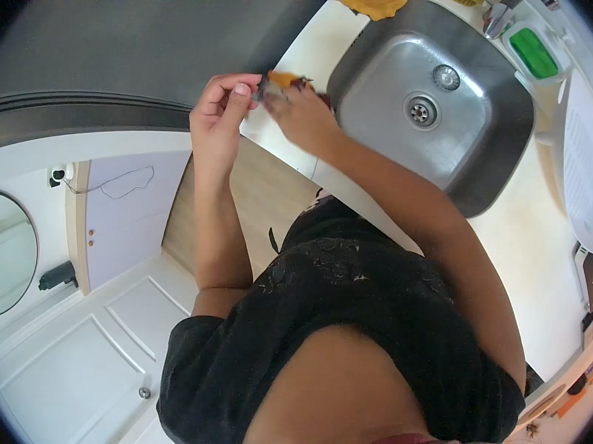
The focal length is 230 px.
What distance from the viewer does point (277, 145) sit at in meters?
0.382

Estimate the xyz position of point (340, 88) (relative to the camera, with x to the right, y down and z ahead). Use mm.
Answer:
(105, -318, 469)

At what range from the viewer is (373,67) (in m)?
0.448

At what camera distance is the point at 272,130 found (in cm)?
37.5

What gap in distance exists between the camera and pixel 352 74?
0.458m

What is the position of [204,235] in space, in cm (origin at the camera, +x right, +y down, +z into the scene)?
(-11.8, 1.8, 27.4)

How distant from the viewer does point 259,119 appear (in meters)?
0.374

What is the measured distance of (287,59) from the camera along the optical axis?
0.331 metres

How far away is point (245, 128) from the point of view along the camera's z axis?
38.9 centimetres

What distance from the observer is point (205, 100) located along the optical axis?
18.8cm

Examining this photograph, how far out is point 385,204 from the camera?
29.8cm

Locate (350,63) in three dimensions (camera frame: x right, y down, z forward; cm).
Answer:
(13.0, -38.5, 44.5)
